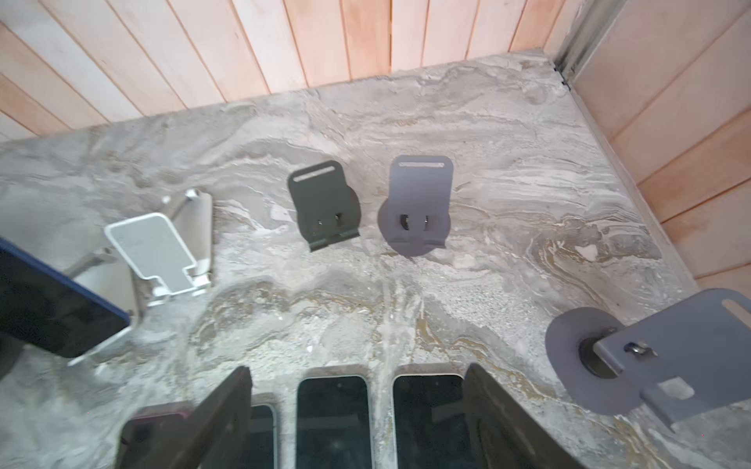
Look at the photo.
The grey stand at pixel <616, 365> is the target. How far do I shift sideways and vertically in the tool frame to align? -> To line the gripper up with the grey stand at pixel <616, 365> in its own frame, it should move 19.6 cm right and 8.6 cm down.
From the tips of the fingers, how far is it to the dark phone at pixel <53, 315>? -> The distance separating the dark phone at pixel <53, 315> from the fingertips is 33.1 cm.
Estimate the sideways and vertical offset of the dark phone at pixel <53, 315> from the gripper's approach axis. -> To line the gripper up with the dark phone at pixel <53, 315> in its own frame, it should move 28.9 cm left and 9.6 cm down.
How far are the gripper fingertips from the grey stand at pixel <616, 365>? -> Measured at the fingertips, my distance to the grey stand at pixel <616, 365> is 22.5 cm.
